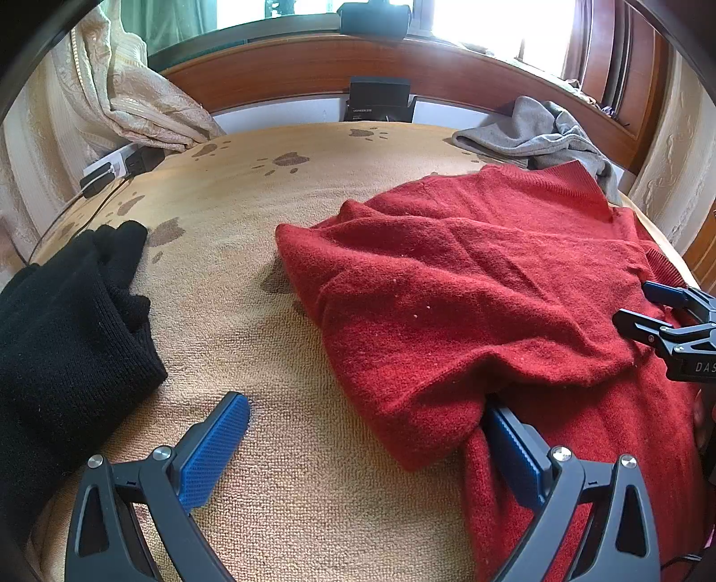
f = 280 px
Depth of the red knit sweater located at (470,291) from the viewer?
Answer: Around 117 mm
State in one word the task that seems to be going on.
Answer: Folding
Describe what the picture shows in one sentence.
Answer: Robotic grippers with blue pads are handling a red knit garment on a tan surface cover with brown paw prints, with a black garment on the left, a grey cloth at the back right and a window behind.
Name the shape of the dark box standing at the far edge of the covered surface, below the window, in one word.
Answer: Rectangular
